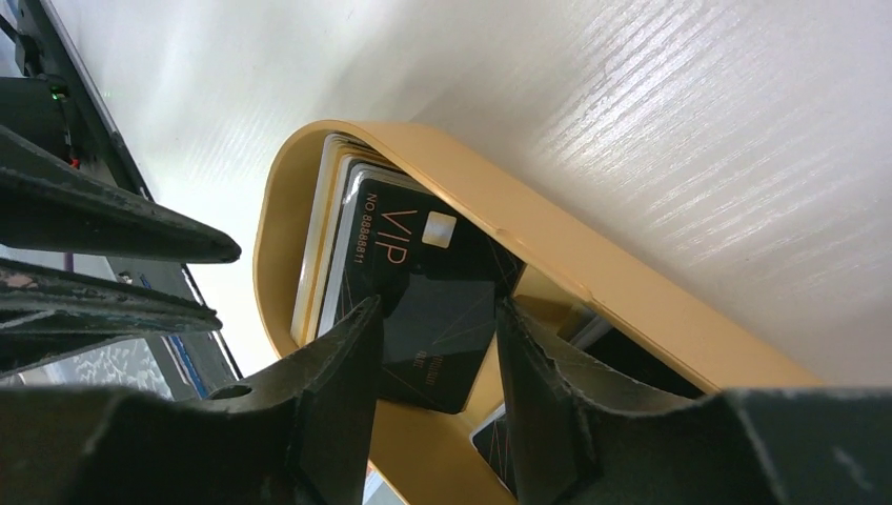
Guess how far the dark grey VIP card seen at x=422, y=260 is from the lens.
139 mm.
